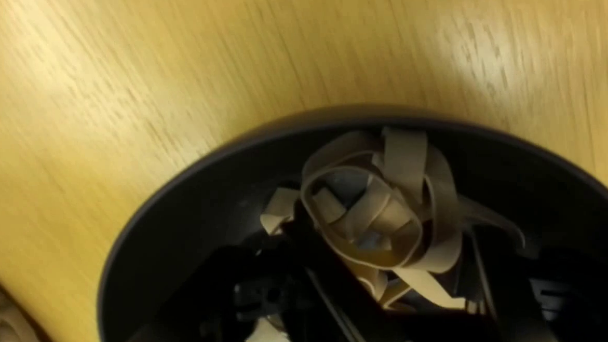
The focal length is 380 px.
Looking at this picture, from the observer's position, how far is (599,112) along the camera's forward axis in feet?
0.47

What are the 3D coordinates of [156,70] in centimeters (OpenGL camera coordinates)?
(-5.9, 4.1, -15.2)

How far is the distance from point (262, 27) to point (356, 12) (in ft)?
0.11

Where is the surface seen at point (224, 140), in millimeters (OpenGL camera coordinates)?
(-35, 13, -165)

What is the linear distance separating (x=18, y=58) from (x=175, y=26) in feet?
0.23

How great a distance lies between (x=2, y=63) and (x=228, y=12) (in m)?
0.10

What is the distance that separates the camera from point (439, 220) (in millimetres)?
126

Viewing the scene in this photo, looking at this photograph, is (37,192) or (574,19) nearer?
(574,19)

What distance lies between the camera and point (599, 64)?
135 millimetres

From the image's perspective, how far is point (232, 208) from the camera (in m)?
0.16

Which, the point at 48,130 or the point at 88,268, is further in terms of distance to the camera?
the point at 88,268

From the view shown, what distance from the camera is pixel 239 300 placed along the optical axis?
10.8 cm

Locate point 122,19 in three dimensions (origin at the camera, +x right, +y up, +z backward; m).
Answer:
(-0.070, 0.058, -0.144)

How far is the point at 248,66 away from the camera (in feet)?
0.48

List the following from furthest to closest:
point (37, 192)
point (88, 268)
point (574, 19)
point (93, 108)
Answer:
point (88, 268) > point (37, 192) > point (93, 108) > point (574, 19)

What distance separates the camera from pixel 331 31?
139 mm

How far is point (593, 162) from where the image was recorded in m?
0.15

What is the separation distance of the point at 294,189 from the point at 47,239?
0.471 feet

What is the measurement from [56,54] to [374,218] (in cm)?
14.3

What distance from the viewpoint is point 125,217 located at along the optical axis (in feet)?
0.62

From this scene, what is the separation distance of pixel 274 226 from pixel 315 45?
0.248 ft

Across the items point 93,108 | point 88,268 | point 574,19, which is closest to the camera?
point 574,19

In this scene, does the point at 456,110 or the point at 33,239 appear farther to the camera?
the point at 33,239
